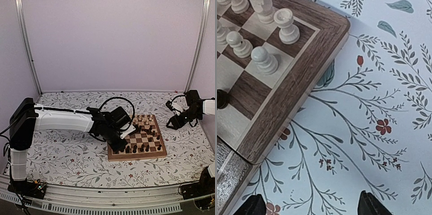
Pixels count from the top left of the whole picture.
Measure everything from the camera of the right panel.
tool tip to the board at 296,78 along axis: 0.079 meters
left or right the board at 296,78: left
